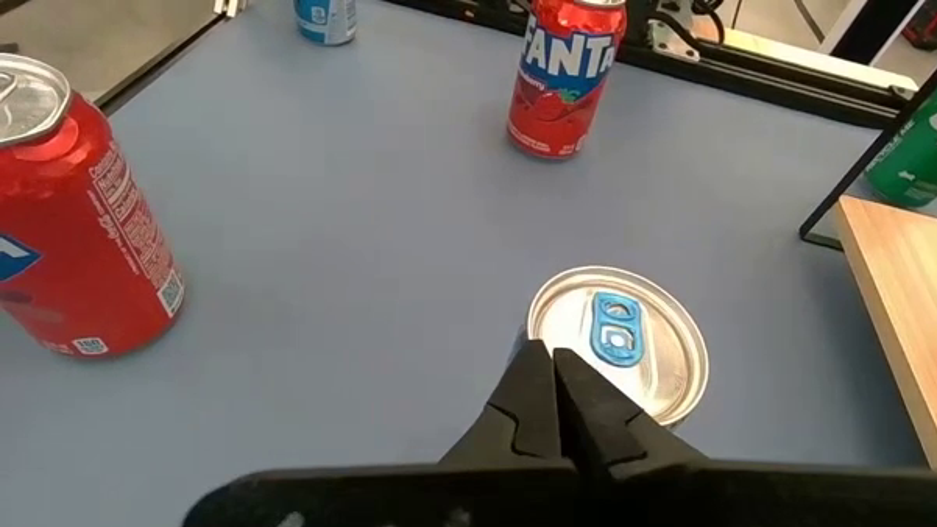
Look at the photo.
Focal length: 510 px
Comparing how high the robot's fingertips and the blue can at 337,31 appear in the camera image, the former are lower.
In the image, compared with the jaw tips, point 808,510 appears lower.
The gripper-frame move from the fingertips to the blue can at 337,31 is 16 cm to the left, 11 cm up and 40 cm forward.
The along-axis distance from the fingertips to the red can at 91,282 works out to 10 cm.
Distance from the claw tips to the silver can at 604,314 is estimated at 5 cm.
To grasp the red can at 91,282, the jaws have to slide left.
